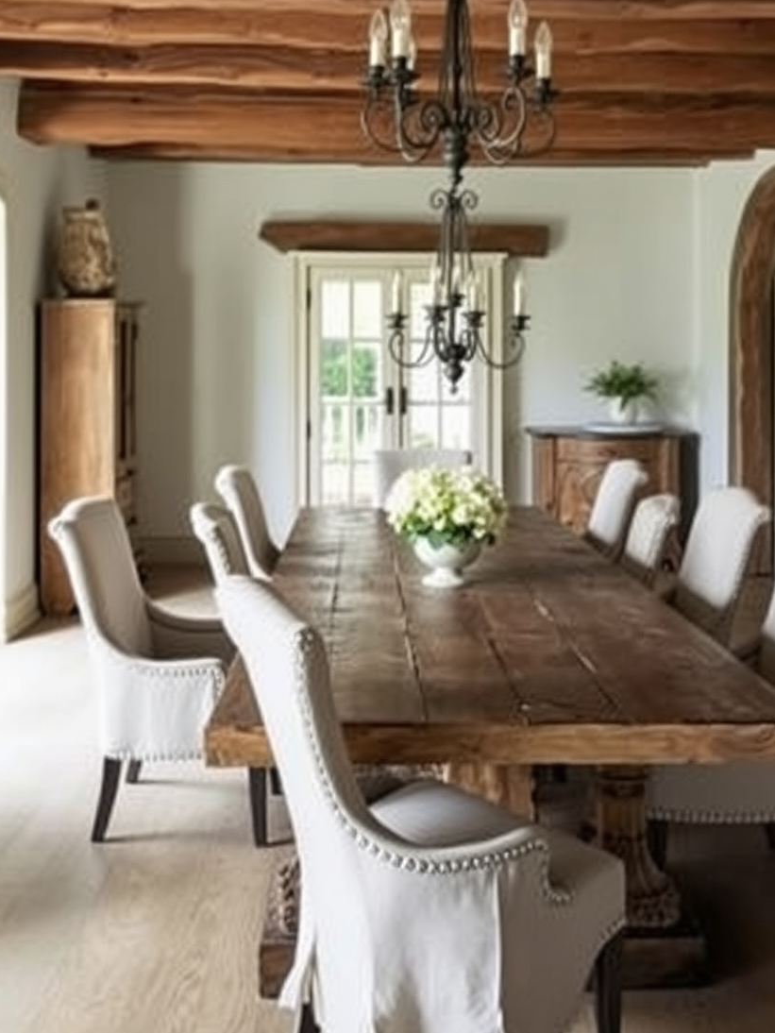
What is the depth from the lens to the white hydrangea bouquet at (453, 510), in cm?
365.2
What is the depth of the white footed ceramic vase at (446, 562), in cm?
375.4
